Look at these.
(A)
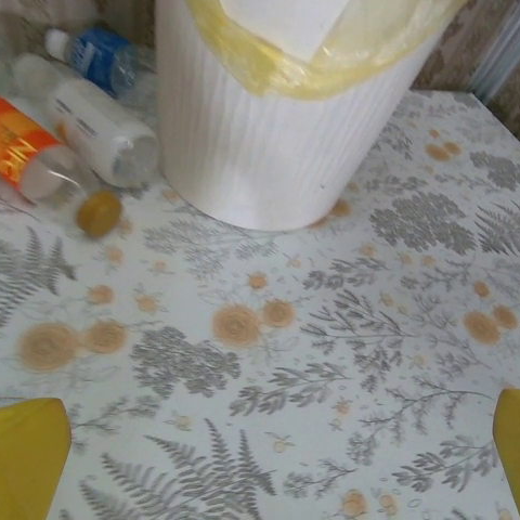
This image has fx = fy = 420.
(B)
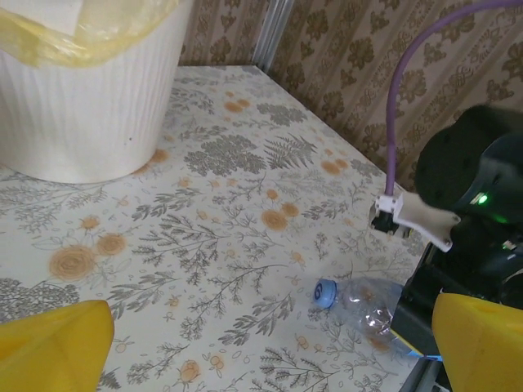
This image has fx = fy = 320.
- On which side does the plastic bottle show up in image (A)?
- left
